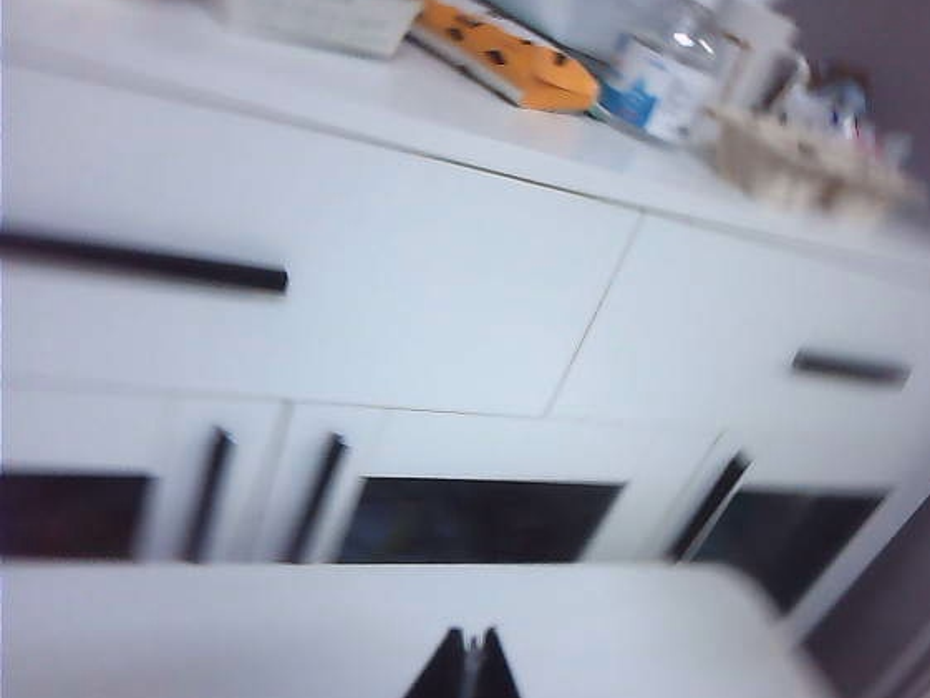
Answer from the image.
**How far away from the fingertips is the handle at <17, 242>? No need to be exact. Tell me briefly.**
Estimated at 393mm.

